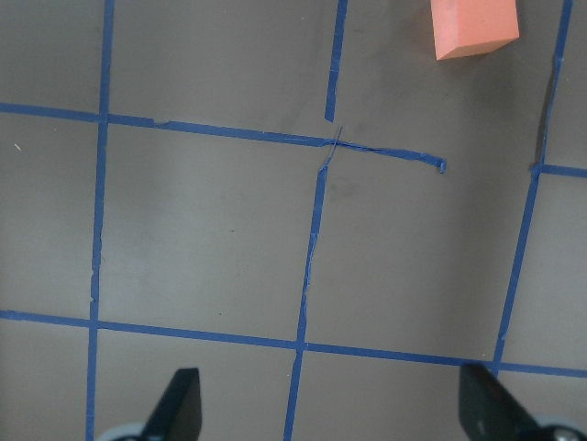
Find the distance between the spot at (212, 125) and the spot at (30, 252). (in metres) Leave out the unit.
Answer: 0.256
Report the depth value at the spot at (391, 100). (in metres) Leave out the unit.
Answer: 0.461
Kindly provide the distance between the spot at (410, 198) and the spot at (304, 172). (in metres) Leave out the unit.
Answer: 0.122
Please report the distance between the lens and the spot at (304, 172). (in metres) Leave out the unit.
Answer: 0.474
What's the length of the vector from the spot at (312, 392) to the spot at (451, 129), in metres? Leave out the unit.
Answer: 0.347
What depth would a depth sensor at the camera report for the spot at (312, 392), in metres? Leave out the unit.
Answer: 0.517
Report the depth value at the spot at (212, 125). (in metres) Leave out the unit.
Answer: 0.465
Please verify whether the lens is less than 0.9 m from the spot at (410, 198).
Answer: yes
